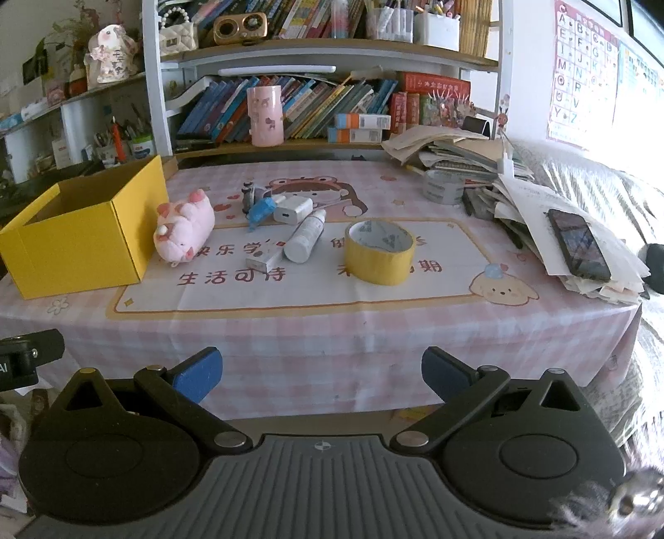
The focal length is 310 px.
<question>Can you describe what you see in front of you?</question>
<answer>I see a desk with a pink checkered tablecloth holding an open yellow box, a pink plush toy, a roll of tape, a white tube-like bottle and a stack of papers with a phone on top, with shelves of books behind it.</answer>
<question>Quick one: the blue toy seen at (x=259, y=212) nearer the lens than the pink plush pig seen at (x=184, y=230)? Return a boolean.</question>
<answer>false</answer>
<question>Could you figure out which of the white charger seen at (x=292, y=210) and the pink cup seen at (x=265, y=116) is farther away? Reply in plain English.</question>
<answer>That would be the pink cup.</answer>
<question>How far away from the viewer does the small white box seen at (x=263, y=259) sit? Reply in plain English.</question>
<answer>It's roughly 36.8 centimetres from the lens.</answer>
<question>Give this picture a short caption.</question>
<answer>A cluttered desk with a pink checkered cloth sits beneath full bookshelves.</answer>
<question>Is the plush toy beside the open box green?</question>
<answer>No, it's pink.</answer>
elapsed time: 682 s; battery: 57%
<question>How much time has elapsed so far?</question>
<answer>682 seconds have elapsed.</answer>
<question>The surface at (x=430, y=218) and the white bottle seen at (x=304, y=241): which is further from the camera? Reply in plain English.</question>
<answer>the surface at (x=430, y=218)</answer>
